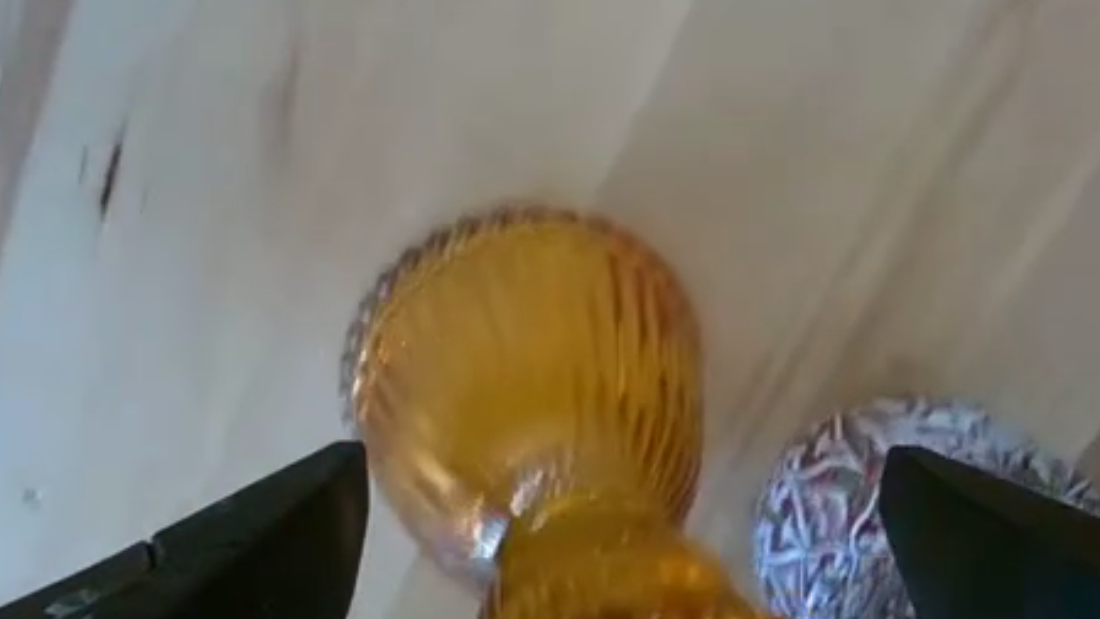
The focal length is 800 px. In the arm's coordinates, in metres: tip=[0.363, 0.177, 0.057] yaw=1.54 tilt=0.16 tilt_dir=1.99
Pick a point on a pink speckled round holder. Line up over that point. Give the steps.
Pink speckled round holder: at (823, 548)
Spot straight below the gripper: (632, 497)
Offset right in the image ~ 0.041 m
Offset up in the image ~ -0.023 m
Image right, in the arm's axes = (cos(yaw), sin(yaw)) = (cos(1.54), sin(1.54)) = (0.031, 1.000)
Image up, in the arm's axes = (-sin(yaw), cos(yaw)) = (-1.000, 0.031)
Move = offset right * image right + offset up * image up = 0.041 * (0.031, 1.000) + (-0.023) * (-1.000, 0.031) = (0.024, 0.040) m
Target = tip + move = (0.363, 0.177) + (0.024, 0.040) = (0.387, 0.217) m
Distance to move = sqrt(0.024**2 + 0.040**2) = 0.047 m
Lined up before the move (within 0.02 m)? 0.047 >= 0.02, so no
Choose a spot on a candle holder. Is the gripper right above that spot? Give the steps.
Candle holder: at (521, 350)
Spot straight below the gripper: (632, 497)
Offset right in the image ~ -0.013 m
Offset up in the image ~ 0.017 m
Image right, in the arm's axes = (cos(yaw), sin(yaw)) = (cos(1.54), sin(1.54)) = (0.031, 1.000)
Image up, in the arm's axes = (-sin(yaw), cos(yaw)) = (-1.000, 0.031)
Move = offset right * image right + offset up * image up = -0.013 * (0.031, 1.000) + 0.017 * (-1.000, 0.031) = (-0.017, -0.012) m
Target = tip + move = (0.363, 0.177) + (-0.017, -0.012) = (0.346, 0.165) m
Distance to move = sqrt((-0.017)**2 + (-0.012)**2) = 0.021 m
Lined up (within 0.02 m)? 0.021 >= 0.02, so no
